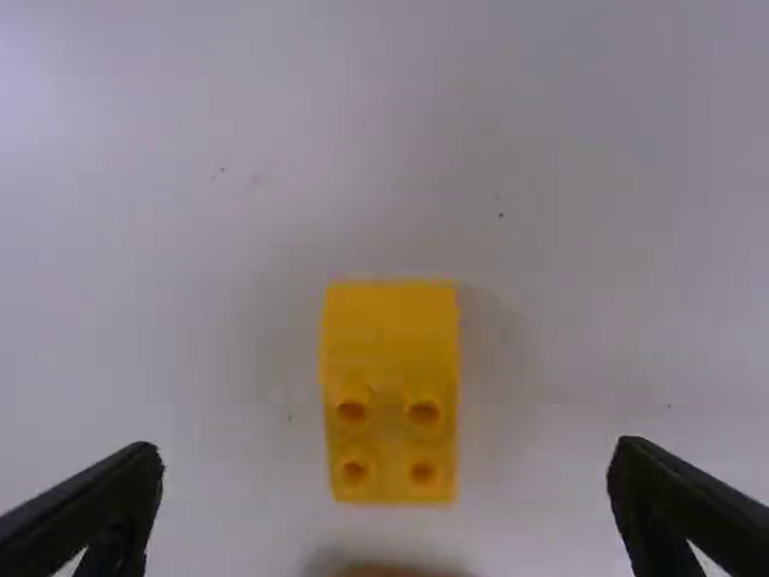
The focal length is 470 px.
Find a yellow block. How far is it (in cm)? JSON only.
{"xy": [391, 390], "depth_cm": 9.8}
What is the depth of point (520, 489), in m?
0.136
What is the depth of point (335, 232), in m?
0.116
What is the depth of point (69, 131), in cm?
11.3
